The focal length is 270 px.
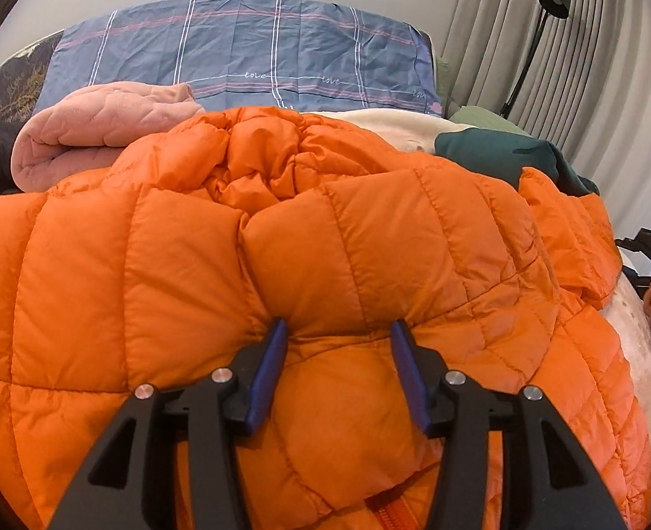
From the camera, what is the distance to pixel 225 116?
165mm

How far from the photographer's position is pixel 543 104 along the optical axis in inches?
28.82

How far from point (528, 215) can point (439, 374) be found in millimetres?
137

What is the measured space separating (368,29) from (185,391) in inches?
48.11

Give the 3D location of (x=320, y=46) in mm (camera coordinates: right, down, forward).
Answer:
(-29, -766, 746)

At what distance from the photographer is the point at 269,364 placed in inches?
3.67

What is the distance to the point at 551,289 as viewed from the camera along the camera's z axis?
13.7 cm

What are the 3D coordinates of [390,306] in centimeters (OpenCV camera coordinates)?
(2.8, 1.8, 11.8)

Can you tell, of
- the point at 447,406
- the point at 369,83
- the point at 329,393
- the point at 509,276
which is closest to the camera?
the point at 447,406

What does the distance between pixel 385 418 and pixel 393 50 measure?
3.973 ft

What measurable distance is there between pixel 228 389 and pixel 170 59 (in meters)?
0.968

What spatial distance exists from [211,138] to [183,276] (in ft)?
0.305

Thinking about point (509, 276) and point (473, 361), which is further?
point (509, 276)

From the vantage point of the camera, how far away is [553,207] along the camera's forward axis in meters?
0.184

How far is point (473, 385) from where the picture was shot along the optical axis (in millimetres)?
71

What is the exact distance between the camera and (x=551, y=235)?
0.176m

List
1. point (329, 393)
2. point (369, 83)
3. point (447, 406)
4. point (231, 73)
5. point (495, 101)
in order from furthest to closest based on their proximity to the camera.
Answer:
point (495, 101) > point (369, 83) > point (231, 73) > point (329, 393) > point (447, 406)

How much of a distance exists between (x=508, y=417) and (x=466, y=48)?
5.511 feet

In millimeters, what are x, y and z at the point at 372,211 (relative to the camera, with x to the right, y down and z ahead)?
(21, -24, 122)

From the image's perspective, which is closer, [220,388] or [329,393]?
[220,388]

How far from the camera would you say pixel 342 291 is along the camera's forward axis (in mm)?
117

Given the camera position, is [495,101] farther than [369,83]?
Yes

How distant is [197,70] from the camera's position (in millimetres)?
627
